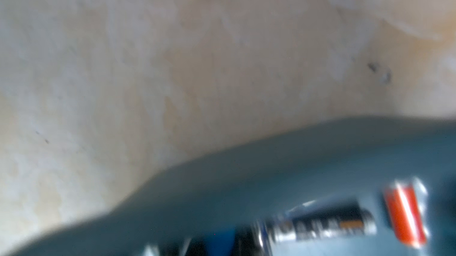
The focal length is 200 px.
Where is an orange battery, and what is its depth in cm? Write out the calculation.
Position in the image: (402, 205)
Opposite edges: (396, 183), (413, 247)
Span in pixels = √((413 − 396)² + (247 − 183)²) = 66 px
Physical span ≈ 2.9 cm
Distance = focal length × physical span ÷ span in pixels = 200 × 2.9 ÷ 66 = 8.8 cm
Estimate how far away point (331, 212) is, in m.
0.090
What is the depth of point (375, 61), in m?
0.084
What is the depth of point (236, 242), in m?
0.082
